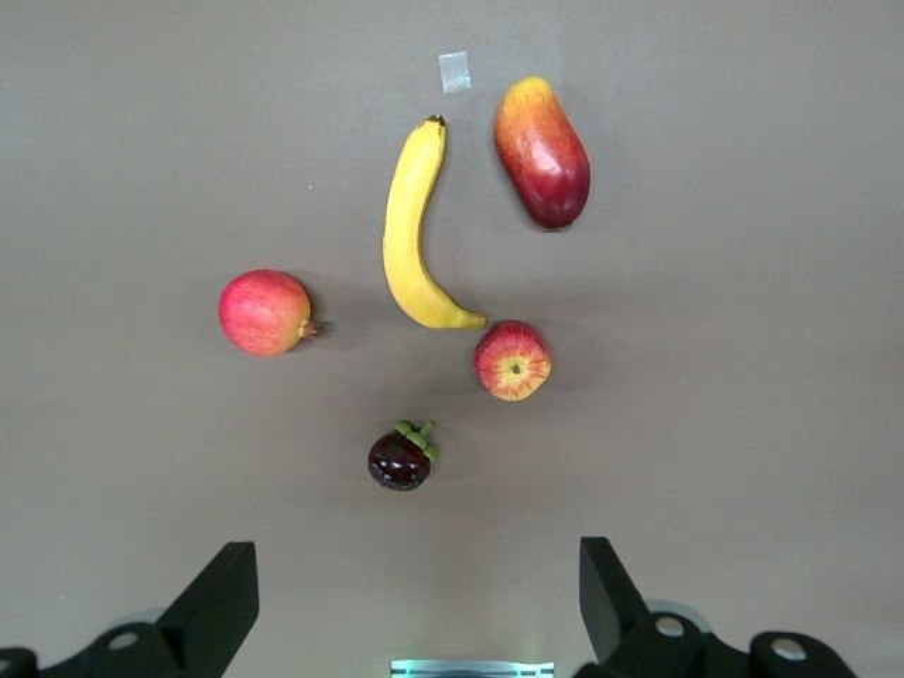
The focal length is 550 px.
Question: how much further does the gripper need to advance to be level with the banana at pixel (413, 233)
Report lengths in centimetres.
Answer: 31.9

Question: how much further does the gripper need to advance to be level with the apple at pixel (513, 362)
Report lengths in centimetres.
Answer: 31.2

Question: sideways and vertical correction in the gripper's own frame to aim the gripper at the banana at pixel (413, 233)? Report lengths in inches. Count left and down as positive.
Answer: (1.1, -5.1)

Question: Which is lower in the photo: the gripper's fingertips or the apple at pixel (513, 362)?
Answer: The gripper's fingertips

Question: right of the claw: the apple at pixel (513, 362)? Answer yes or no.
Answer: Yes

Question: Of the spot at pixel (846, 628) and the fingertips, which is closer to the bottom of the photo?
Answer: The spot at pixel (846, 628)

